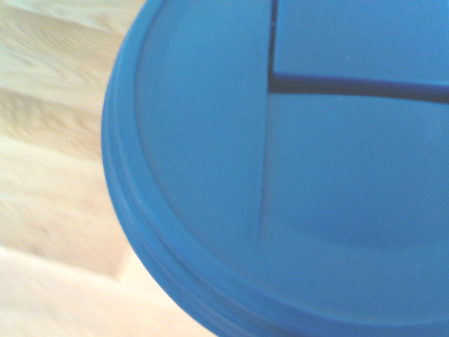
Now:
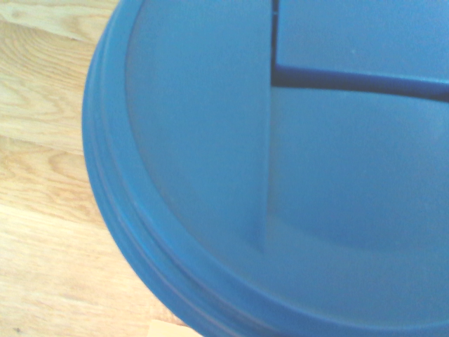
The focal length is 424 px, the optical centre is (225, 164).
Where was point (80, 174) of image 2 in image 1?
[97, 129]
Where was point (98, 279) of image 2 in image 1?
[104, 203]
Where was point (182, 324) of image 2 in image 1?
hidden
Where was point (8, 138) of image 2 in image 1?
[48, 100]
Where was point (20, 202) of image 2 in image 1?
[53, 146]
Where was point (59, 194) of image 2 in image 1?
[81, 142]
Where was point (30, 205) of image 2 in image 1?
[60, 148]
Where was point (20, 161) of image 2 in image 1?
[55, 117]
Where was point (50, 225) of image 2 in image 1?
[73, 163]
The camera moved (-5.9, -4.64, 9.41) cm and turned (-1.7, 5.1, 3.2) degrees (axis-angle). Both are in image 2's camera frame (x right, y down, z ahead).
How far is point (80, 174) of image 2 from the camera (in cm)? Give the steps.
In image 1: (97, 129)
Lens distortion: small
Without the rotation = (97, 129) rotated by (1.7, -5.1, -3.2) degrees = (52, 124)
Shift in y = 124 - 174 = -50 px
Pixels from centre = 124 - 164 = -40 px
Depth = (focal length * move down - pixels from centre * move ahead) / shift = (424 * (-4.64) - (-40) * 9.41) / (-50) = (-1967.36 - (-376.4)) / (-50) = -1590.96 / (-50) = 31.8 cm
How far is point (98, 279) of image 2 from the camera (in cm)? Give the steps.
In image 1: (104, 203)
Lens distortion: small
Without the rotation = (104, 203) rotated by (1.7, -5.1, -3.2) degrees = (65, 199)
Shift in y = 199 - 279 = -80 px
Pixels from centre = 199 - 164 = 35 px
Depth = (focal length * move down - pixels from centre * move ahead) / shift = (424 * (-4.64) - 35 * 9.41) / (-80) = (-1967.36 - 329.35) / (-80) = -2296.71 / (-80) = 28.7 cm
